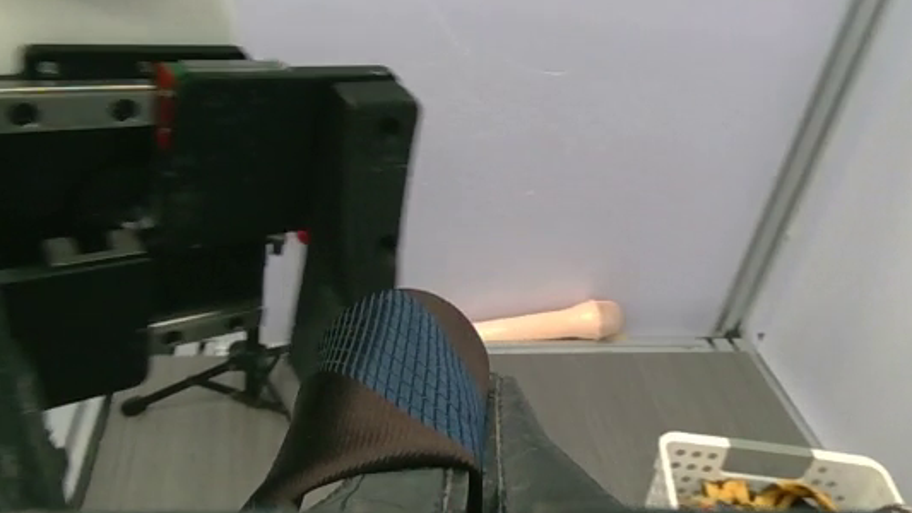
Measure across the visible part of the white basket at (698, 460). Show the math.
True size ≈ 21.2 cm
Edges: (654, 470), (887, 473)
Apparent size = sqrt((887 - 654)^2 + (473 - 470)^2) = 233 px
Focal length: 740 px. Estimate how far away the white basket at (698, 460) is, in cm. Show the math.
Distance from the camera = focal length * true size / apparent size = 740 * 21.2 / 233 = 67.3 cm
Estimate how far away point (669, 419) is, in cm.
79.1
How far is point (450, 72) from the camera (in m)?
0.708
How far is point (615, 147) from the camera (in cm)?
79.1
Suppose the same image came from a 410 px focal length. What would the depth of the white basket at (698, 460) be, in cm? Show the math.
Distance from the camera = focal length * true size / apparent size = 410 * 21.2 / 233 = 37.3 cm
